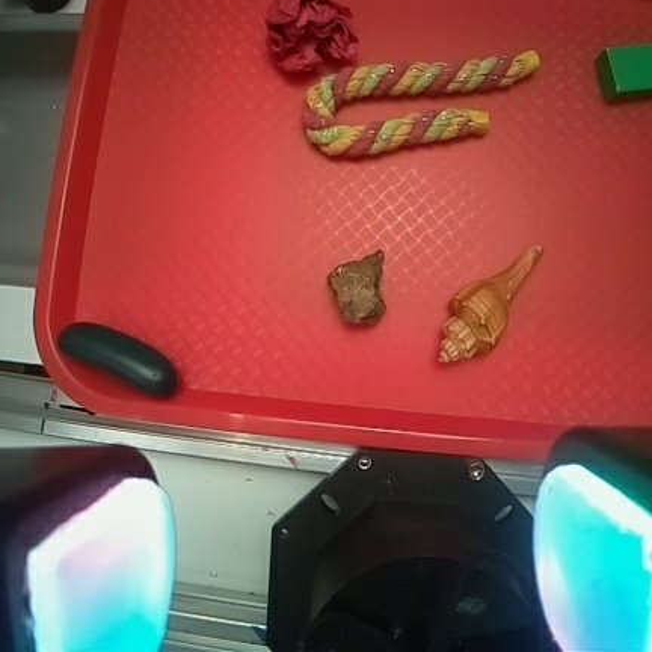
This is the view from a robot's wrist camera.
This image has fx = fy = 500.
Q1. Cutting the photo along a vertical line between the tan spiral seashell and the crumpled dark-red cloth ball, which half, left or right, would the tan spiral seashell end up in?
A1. right

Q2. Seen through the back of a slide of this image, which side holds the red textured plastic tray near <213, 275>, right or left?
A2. right

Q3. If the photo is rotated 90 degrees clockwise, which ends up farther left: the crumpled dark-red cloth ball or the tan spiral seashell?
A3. the tan spiral seashell

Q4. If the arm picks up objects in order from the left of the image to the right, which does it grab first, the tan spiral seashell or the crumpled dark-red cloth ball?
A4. the crumpled dark-red cloth ball

